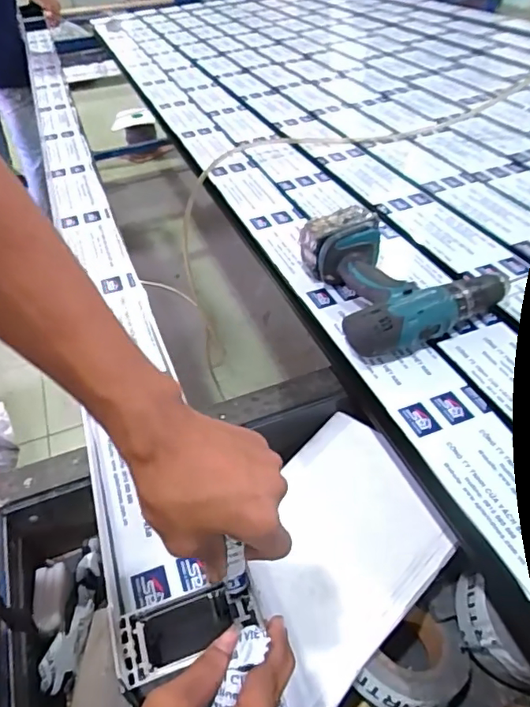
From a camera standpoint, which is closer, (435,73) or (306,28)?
(435,73)

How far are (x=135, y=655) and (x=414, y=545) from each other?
293 millimetres

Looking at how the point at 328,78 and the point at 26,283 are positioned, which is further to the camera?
the point at 328,78

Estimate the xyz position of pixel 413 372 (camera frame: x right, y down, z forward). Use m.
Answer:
(0.173, 0.022, 0.621)

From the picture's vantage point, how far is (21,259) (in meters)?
0.284

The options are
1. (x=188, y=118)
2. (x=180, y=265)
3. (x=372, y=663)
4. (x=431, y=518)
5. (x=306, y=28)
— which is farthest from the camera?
(x=180, y=265)

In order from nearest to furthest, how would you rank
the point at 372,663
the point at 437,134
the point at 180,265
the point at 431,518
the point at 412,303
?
1. the point at 372,663
2. the point at 431,518
3. the point at 412,303
4. the point at 437,134
5. the point at 180,265

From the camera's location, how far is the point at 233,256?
2.531 meters

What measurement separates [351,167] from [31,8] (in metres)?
1.858

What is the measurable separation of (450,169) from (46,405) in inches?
59.28

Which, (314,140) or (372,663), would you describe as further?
(314,140)

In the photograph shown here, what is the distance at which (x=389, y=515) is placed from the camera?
57.8cm

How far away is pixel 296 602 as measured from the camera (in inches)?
21.52

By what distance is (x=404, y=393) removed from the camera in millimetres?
600

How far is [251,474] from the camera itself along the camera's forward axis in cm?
34.7

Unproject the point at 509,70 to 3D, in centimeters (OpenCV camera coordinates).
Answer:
(59.1, -68.5, 129.6)

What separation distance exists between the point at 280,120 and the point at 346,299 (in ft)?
2.330

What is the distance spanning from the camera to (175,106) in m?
1.391

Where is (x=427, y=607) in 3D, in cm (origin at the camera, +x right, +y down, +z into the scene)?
(16.7, 26.1, 54.9)

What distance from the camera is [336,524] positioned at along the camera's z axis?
0.597 m

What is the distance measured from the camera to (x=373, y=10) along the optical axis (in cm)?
187.7

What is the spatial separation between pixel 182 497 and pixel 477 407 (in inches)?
14.65

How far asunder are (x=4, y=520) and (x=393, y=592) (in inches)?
16.41
